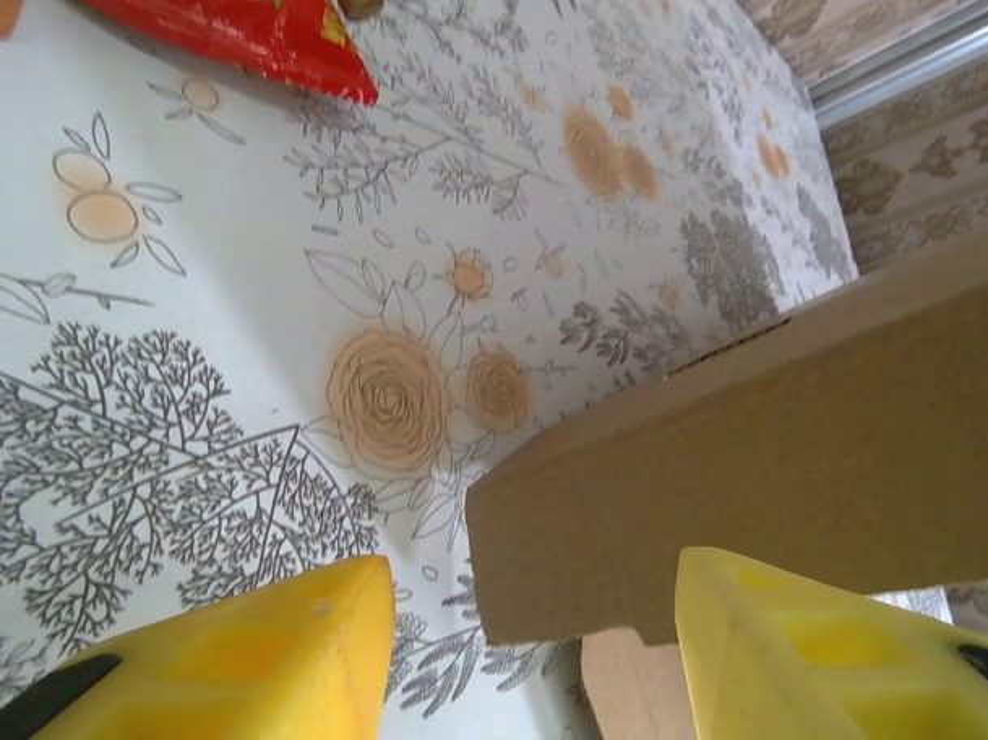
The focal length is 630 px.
Prompt: is the cardboard at 852,448 on the right or left of the robot hand in this shot? Answer in JSON.
Response: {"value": "right"}

Prompt: Is the red snack packet at 265,17 found to the left or right of the cardboard at 852,448 in this wrist-cam image? Answer in JSON.
Response: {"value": "left"}

Prompt: Would the fingertips move past the red snack packet at 265,17 with the gripper advancing 5cm? Answer in JSON.
Response: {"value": false}

Prompt: The cardboard at 852,448 doesn't move. Which direction in the frame, up or down, does the red snack packet at 265,17 have to travel to reach it? Answer in JSON.
Response: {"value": "down"}

